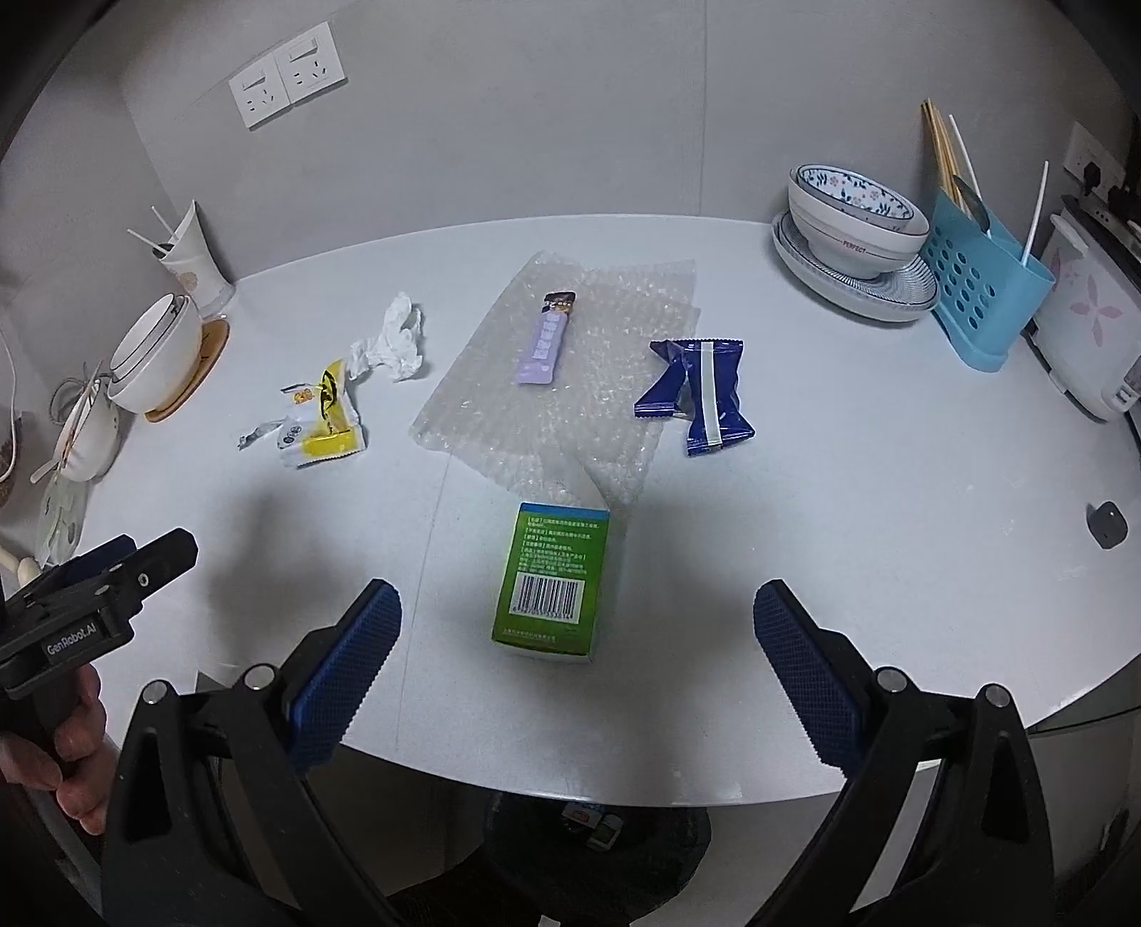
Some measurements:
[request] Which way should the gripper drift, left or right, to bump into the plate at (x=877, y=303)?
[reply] Right
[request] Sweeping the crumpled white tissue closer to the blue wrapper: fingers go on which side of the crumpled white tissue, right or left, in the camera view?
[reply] Left
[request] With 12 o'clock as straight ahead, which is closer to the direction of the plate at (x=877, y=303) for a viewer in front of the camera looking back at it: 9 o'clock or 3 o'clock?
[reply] 9 o'clock
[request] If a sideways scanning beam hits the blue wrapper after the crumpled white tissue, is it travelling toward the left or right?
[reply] Right
